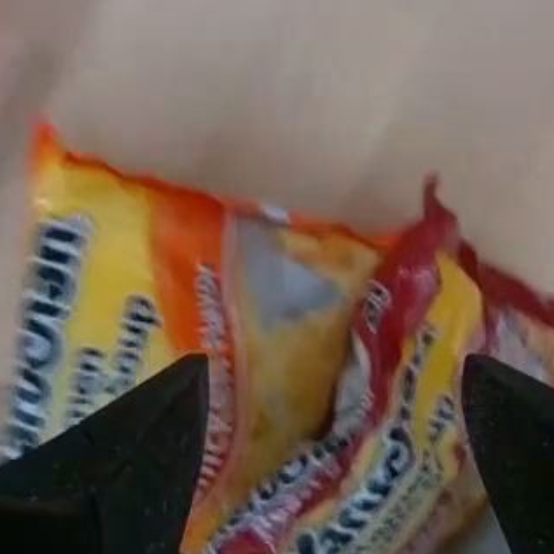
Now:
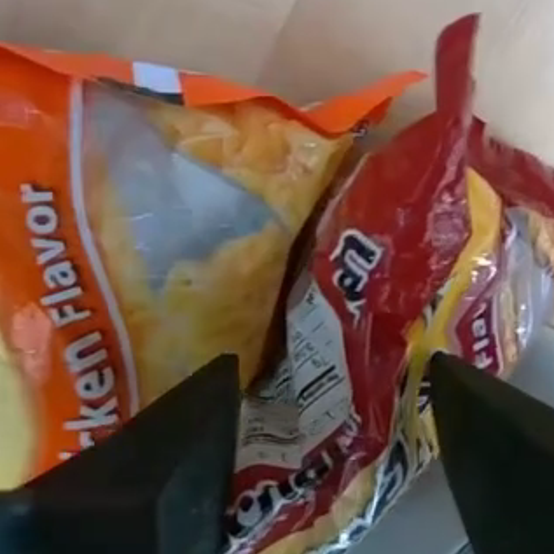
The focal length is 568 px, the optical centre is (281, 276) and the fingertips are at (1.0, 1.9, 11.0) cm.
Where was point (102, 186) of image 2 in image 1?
[240, 268]
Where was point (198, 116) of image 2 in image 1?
[299, 235]
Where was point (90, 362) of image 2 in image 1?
[219, 380]
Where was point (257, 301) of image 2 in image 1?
[329, 361]
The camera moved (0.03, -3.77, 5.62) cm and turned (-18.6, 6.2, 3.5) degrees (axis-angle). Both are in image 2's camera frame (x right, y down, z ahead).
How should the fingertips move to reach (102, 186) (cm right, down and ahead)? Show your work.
Same point in image 1: (240, 268)
Lens distortion: small
With the camera's turn undone = (240, 268) rotated by (18.6, -6.2, -3.5) degrees = (166, 79)
Disparity in y = 79 - 186 = -107 px
Pixels from centre = 79 - 276 = -197 px
Depth = (focal length * move down - pixels from centre * move ahead) / disparity = (568 * (-3.77) - (-197) * 5.62) / (-107) = (-2141.36 - (-1107.14)) / (-107) = -1034.22 / (-107) = 9.7 cm
Right of the camera = (x - centre x) * depth / focal length = (102 - 281) * 9.7 / 568 = -3.1 cm
Down from the camera = (y - centre y) * depth / focal length = (186 - 276) * 9.7 / 568 = -1.5 cm
Offset = (right, down, depth) - fingertips = (-3.1, -1.5, 9.7) - (1.0, 1.9, 11.0) = (-4.1, -3.4, -1.3) cm
Would the fingertips close on that exact spot? no
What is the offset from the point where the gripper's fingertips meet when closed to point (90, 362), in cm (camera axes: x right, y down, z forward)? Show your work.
Same point in image 1: (219, 380)
Lens distortion: small
With the camera's turn undone = (219, 380) rotated by (18.6, -6.2, -3.5) degrees = (157, 200)
Disparity in y = 200 - 362 = -162 px
Pixels from centre = 200 - 276 = -76 px
Depth = (focal length * move down - pixels from centre * move ahead) / disparity = (568 * (-3.77) - (-76) * 5.62) / (-162) = (-2141.36 - (-427.12)) / (-162) = -1714.24 / (-162) = 10.6 cm
Right of the camera = (x - centre x) * depth / focal length = (90 - 281) * 10.6 / 568 = -3.6 cm
Down from the camera = (y - centre y) * depth / focal length = (362 - 276) * 10.6 / 568 = 1.6 cm
Offset = (right, down, depth) - fingertips = (-3.6, 1.6, 10.6) - (1.0, 1.9, 11.0) = (-4.6, -0.3, -0.4) cm
Would the fingertips close on that exact spot? maybe
